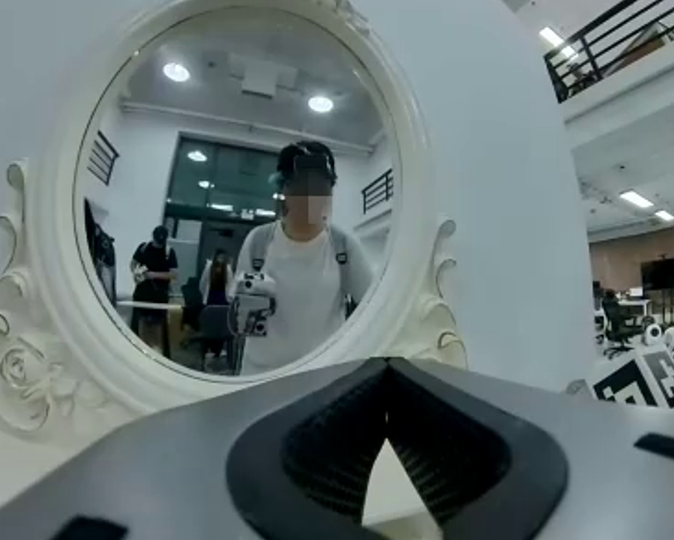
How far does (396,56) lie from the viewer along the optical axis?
15.64 inches

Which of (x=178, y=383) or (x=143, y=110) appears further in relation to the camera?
(x=143, y=110)

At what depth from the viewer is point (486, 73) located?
0.506 metres

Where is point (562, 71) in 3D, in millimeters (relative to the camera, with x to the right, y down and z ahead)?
(2535, -2206, 2020)

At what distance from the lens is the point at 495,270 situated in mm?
458

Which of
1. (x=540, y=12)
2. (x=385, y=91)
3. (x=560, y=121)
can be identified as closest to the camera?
(x=385, y=91)

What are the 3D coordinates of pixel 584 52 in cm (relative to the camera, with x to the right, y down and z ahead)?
(261.8, -226.3, 169.1)

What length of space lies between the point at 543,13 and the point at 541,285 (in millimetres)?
4885

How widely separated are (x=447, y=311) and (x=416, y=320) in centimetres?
5.9

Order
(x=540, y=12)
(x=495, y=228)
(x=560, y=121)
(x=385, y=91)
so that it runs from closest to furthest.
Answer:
(x=385, y=91) → (x=495, y=228) → (x=560, y=121) → (x=540, y=12)

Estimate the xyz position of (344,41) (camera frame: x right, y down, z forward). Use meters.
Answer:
(0.000, -0.393, 0.387)

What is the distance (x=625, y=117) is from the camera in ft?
4.526

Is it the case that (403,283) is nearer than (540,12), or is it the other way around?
(403,283)

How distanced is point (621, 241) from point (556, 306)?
6538 mm

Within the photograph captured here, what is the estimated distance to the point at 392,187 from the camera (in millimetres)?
422

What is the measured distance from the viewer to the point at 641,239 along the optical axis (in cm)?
369.8

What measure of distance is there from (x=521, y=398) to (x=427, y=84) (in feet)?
1.761

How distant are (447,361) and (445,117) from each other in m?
0.425

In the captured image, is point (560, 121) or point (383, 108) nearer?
point (383, 108)

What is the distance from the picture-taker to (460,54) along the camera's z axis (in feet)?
1.560

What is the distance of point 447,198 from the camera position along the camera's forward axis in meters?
0.421

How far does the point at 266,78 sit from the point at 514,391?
51.1 centimetres

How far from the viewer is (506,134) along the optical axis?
0.509 m
